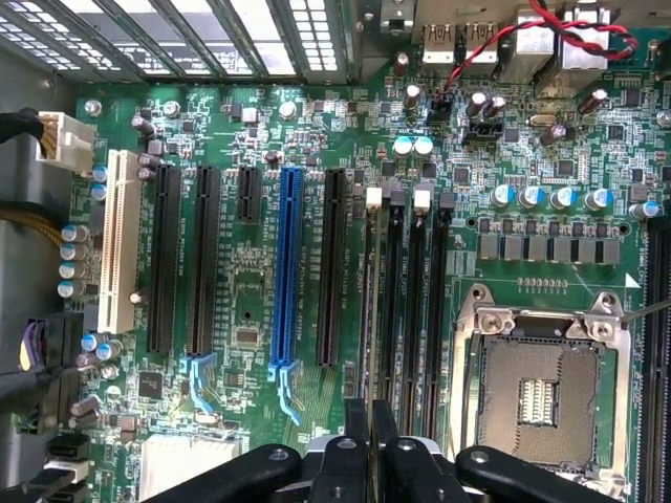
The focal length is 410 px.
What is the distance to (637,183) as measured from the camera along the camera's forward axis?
0.594 ft

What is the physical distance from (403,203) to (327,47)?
7.0 cm

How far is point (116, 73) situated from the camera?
19.7cm

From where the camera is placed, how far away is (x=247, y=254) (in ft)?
0.656

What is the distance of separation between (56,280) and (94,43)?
0.374 feet

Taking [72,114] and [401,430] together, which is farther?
[72,114]

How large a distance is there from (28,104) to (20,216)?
0.179ft

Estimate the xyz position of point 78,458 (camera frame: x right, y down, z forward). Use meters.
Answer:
(-0.126, 0.099, 0.200)

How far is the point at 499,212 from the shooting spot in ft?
0.617

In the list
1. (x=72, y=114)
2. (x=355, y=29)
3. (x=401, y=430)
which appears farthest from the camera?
(x=72, y=114)

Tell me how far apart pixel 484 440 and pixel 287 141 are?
0.166 metres

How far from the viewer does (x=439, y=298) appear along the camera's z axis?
0.188 metres

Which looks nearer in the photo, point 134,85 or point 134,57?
point 134,57

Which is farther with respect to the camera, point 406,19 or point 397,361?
point 397,361

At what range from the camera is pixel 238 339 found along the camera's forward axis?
19.9cm

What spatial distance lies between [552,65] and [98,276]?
0.228 metres

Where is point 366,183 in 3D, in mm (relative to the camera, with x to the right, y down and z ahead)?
(15, -34, 195)

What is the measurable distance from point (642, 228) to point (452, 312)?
9.2cm

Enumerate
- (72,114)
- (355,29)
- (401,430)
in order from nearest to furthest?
(355,29), (401,430), (72,114)

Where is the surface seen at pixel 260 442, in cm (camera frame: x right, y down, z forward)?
(-3.6, 9.0, 19.7)

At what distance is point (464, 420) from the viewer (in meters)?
0.187

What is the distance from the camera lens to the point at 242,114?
7.91 inches

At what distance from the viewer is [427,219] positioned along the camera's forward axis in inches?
7.42
